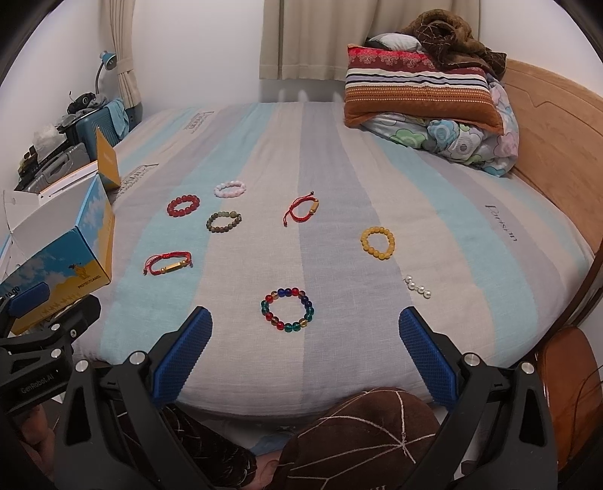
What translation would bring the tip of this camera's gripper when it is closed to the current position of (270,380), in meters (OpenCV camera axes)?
(-0.042, 0.112, 0.094)

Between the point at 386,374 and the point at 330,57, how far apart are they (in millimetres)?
1300

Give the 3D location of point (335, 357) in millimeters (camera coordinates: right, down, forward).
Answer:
(31, 129, 244)

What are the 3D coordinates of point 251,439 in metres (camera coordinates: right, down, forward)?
(-0.172, 0.586, 0.507)

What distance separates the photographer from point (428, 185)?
0.553m

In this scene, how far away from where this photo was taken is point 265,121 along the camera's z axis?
91.2 centimetres

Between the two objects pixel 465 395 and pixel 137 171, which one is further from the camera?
pixel 137 171

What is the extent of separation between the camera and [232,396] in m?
0.214

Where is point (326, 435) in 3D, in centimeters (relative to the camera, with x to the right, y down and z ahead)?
(1.8, 17.9, 16.5)

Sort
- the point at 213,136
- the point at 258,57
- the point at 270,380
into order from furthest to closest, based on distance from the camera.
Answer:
the point at 258,57 > the point at 213,136 > the point at 270,380

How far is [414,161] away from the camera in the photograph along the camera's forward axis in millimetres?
692

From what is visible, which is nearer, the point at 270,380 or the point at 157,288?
the point at 270,380

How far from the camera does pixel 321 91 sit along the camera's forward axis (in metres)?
1.129

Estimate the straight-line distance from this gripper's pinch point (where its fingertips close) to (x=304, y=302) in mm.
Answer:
167

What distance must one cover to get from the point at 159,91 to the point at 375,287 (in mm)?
1586

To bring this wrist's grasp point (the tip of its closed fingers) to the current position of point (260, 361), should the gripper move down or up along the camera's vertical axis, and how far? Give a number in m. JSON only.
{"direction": "down", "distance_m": 0.094}

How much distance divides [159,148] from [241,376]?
920 mm

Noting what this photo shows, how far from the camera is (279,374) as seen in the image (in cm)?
22.8

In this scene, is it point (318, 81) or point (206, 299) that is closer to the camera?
point (206, 299)

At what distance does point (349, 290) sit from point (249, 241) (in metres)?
0.174

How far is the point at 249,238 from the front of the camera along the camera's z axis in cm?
37.0

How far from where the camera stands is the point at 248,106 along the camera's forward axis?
1.079m

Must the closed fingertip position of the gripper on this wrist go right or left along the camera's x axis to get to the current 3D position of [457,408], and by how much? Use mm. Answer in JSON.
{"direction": "right", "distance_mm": 42}

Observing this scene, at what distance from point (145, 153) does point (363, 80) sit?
942 mm

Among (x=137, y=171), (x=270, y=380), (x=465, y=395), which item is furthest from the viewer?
(x=137, y=171)

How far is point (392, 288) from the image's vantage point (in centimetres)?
31.3

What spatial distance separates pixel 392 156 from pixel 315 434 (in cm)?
77.3
